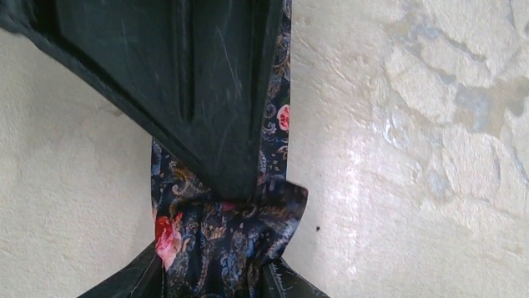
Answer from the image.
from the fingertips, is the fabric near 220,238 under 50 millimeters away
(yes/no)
Yes
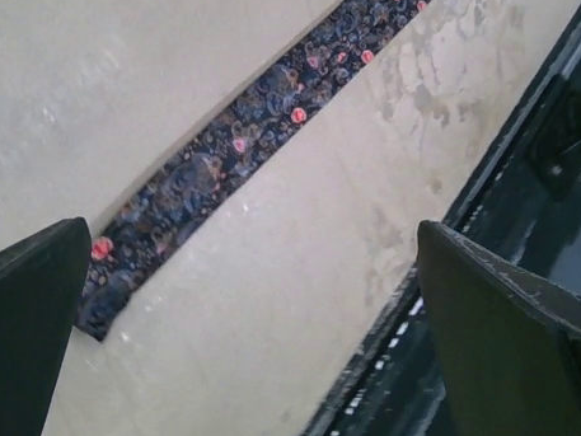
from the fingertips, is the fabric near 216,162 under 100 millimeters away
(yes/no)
No
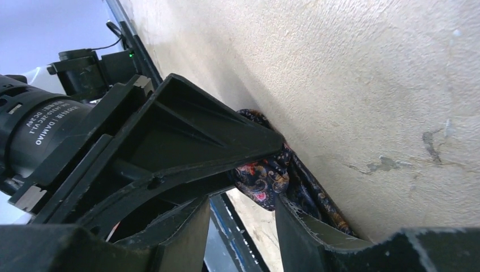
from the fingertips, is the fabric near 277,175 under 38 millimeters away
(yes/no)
Yes
